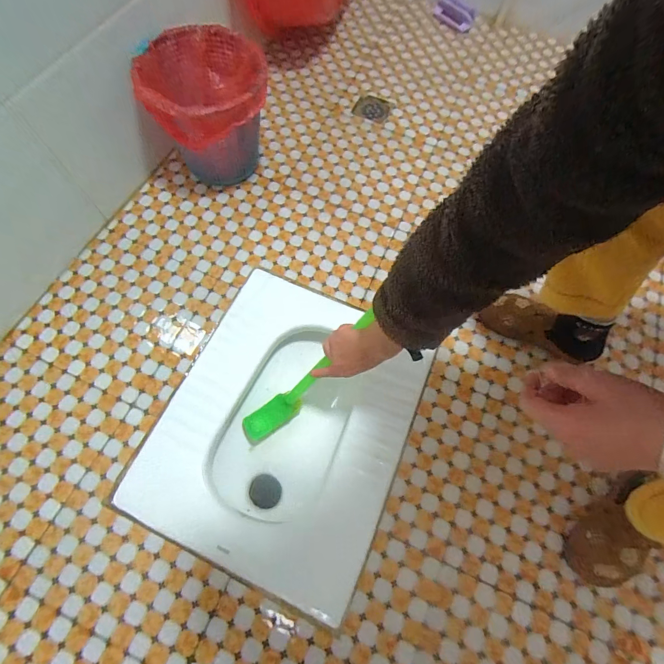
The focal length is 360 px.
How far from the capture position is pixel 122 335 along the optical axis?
73.5 cm

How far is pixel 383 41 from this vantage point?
3.524ft

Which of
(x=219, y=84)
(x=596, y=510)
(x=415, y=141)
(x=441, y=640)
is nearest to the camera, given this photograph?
(x=441, y=640)

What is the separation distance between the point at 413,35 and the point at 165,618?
5.011ft

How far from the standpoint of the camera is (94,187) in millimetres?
802

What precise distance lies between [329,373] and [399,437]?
19.3 centimetres

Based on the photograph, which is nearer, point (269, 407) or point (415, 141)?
point (269, 407)

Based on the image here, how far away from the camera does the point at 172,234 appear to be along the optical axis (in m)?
0.827

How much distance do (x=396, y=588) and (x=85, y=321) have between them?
775 mm

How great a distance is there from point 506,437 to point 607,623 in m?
0.316

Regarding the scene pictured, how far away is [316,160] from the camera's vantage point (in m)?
0.925

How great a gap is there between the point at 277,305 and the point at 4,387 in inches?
21.32

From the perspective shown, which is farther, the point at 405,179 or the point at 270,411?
the point at 405,179

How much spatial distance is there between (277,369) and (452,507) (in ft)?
1.449

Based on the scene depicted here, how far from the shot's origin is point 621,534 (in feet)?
1.950

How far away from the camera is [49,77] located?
62.9 centimetres

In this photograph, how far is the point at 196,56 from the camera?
2.495ft

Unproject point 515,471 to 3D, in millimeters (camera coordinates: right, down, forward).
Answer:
(343, 260, 665)

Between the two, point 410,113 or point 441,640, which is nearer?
point 441,640

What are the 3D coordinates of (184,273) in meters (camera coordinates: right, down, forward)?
(-0.327, -0.129, 0.792)

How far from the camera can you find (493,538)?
62.0 cm

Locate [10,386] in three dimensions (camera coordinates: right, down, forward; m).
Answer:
(-0.615, 0.105, 0.683)

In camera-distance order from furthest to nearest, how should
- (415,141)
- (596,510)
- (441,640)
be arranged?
(415,141)
(596,510)
(441,640)
